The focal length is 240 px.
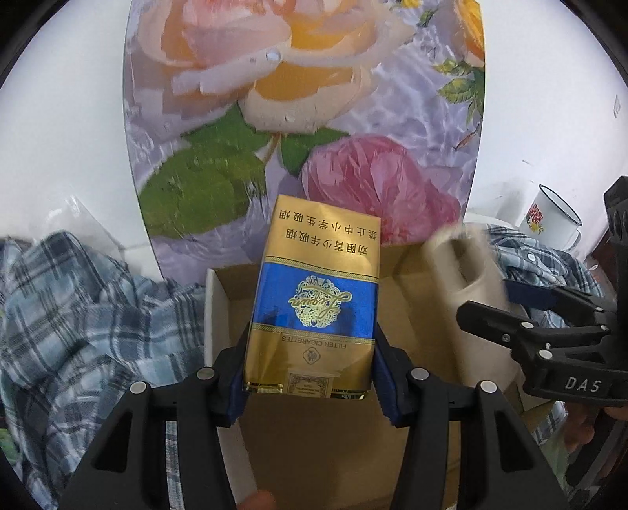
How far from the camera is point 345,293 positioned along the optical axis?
9.5cm

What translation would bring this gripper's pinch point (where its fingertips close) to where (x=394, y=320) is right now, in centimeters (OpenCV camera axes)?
(6.3, 0.9, 4.8)

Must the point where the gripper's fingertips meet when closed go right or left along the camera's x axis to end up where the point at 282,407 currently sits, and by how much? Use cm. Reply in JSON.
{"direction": "left", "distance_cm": 1.9}

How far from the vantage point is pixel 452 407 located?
0.061m

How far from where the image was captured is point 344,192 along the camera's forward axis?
174mm

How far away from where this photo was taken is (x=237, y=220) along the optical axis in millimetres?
170

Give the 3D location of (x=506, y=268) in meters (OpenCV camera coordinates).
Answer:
(0.211, 0.004, 0.203)

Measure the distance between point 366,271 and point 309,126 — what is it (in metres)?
0.106

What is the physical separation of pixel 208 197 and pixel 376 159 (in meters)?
0.125

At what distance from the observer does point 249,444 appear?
11.4cm

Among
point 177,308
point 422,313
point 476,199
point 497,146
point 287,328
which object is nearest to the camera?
point 287,328

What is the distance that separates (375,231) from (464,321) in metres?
0.083

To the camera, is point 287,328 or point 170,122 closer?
point 287,328

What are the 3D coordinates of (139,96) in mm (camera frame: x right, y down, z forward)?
(-116, -112, 99)

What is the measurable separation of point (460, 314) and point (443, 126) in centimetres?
14.6

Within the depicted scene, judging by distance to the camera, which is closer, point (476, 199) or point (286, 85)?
point (286, 85)

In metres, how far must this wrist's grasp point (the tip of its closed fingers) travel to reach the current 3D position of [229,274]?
0.066

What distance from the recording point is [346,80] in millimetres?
125

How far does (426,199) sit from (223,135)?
0.169 m

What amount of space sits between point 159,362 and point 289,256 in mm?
119

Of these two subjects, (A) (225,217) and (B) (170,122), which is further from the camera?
(A) (225,217)

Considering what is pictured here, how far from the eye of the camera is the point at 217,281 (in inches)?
5.90

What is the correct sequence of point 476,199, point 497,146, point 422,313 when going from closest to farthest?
point 422,313, point 497,146, point 476,199

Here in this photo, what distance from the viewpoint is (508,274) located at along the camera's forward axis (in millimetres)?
202

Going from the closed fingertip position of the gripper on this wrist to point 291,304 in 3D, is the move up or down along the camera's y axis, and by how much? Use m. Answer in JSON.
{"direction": "up", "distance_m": 0.020}

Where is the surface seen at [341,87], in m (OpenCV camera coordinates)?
(0.018, -0.117, 0.128)

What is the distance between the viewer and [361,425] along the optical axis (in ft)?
0.423
